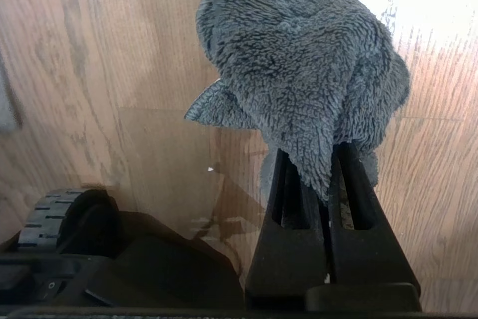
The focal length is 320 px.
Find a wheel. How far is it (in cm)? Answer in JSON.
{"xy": [73, 218], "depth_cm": 43.8}
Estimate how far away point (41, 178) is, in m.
0.513
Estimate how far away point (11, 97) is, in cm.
45.7
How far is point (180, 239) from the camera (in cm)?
55.9
